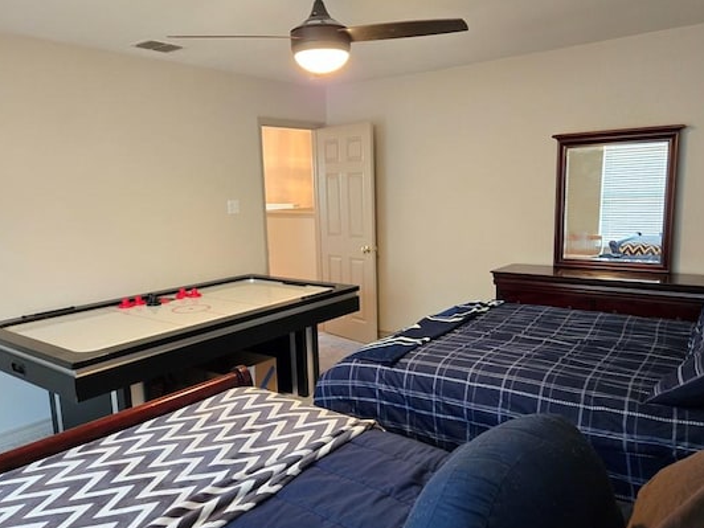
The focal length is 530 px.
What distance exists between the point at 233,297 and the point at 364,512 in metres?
2.51

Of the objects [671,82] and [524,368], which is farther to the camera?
[671,82]

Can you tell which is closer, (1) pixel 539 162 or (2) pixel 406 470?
(2) pixel 406 470

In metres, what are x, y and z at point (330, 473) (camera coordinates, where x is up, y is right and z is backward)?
(-0.58, -0.06, -1.47)

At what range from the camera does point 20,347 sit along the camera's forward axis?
246 centimetres

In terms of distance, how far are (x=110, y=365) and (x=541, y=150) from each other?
330 cm

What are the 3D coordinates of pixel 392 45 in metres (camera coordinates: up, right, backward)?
(1.47, 0.27, -3.61)

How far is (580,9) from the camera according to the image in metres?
3.00

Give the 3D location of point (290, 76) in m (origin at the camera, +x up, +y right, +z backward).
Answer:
(1.58, -0.52, -4.51)

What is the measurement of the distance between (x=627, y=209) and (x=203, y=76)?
3.26 m

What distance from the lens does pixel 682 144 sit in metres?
3.52

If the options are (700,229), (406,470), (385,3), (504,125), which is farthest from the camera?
(504,125)

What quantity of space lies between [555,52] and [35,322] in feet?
12.7

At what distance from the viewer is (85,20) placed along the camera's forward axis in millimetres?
2905

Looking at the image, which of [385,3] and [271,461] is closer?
[271,461]

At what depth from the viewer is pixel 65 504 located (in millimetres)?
1298

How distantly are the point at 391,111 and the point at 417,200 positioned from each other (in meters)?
0.83

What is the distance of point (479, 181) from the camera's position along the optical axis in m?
4.35

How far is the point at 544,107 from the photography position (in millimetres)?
3998

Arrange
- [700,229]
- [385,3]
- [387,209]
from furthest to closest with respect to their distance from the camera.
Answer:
[387,209], [700,229], [385,3]

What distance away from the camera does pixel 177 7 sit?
2741 millimetres

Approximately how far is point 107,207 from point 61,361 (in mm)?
1626

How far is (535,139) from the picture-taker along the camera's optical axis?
4.06 metres
